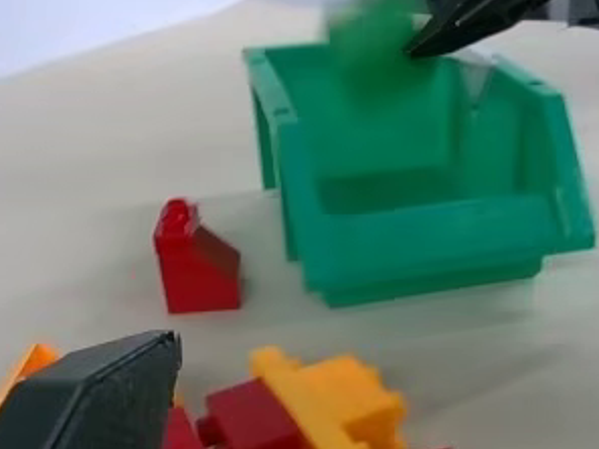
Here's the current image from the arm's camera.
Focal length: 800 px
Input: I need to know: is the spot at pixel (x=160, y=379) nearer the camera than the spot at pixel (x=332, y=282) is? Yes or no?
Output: Yes.
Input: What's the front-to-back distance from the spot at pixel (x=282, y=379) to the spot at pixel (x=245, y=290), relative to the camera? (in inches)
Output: The spot at pixel (x=245, y=290) is more remote from the camera than the spot at pixel (x=282, y=379) by 4.3 in.
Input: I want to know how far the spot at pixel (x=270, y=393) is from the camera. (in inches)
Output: The distance from the camera to the spot at pixel (x=270, y=393) comes out to 9.1 in.
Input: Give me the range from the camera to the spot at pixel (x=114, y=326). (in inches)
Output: The depth at the spot at pixel (x=114, y=326) is 13.2 in.
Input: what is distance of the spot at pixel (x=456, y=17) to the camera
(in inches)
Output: In this image, the depth of the spot at pixel (x=456, y=17) is roughly 13.7 in.
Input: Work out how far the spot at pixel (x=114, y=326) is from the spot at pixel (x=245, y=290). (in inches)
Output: Straight-line distance, the spot at pixel (x=114, y=326) to the spot at pixel (x=245, y=290): 2.2 in.
